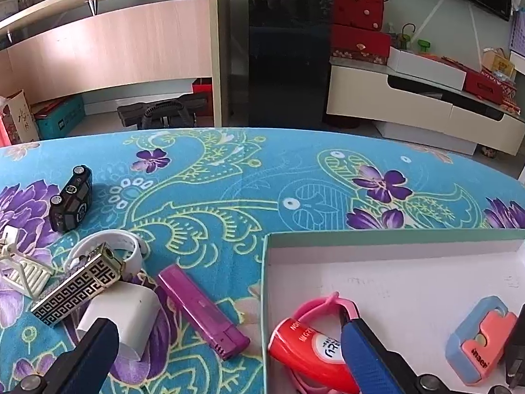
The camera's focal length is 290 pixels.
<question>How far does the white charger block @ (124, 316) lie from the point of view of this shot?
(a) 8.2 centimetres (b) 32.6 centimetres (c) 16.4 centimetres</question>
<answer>c</answer>
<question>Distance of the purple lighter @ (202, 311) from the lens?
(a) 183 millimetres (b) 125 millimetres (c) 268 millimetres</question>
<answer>a</answer>
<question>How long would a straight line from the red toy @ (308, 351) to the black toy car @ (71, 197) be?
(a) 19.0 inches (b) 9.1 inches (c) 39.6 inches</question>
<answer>b</answer>
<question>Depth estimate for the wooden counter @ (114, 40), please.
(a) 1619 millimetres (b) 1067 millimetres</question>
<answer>b</answer>
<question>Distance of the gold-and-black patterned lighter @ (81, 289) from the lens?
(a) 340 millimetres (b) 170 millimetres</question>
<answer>b</answer>
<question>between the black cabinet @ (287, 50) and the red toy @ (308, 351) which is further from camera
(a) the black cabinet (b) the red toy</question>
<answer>a</answer>
